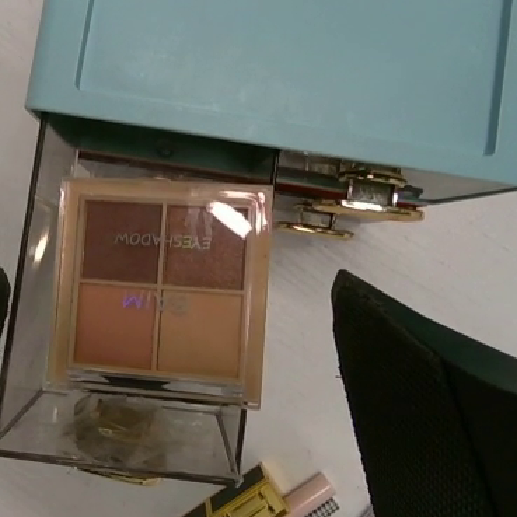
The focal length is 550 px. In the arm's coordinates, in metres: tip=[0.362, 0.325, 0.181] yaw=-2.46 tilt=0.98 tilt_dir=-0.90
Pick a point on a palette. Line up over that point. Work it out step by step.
Palette: pixel (164, 258)
Where the gripper would land: (169, 281)
Gap right in the picture: about -0.002 m
Gap up in the picture: about 0.008 m
Picture right, in the arm's axes = (cos(yaw), sin(yaw)) = (cos(-2.46), sin(-2.46)) = (-0.777, -0.630)
Picture up, in the arm's axes = (-sin(yaw), cos(yaw)) = (0.630, -0.777)
Move = gap right * picture right + gap up * picture up = -0.002 * (-0.777, -0.630) + 0.008 * (0.630, -0.777) = (0.007, -0.005) m
Goal = tip + move = (0.362, 0.325) + (0.007, -0.005) = (0.369, 0.320) m
Distance to move = sqrt(0.007^2 + (-0.005)^2) = 0.009 m
Lined up before the move (within 0.02 m)? 0.009 < 0.02, so yes
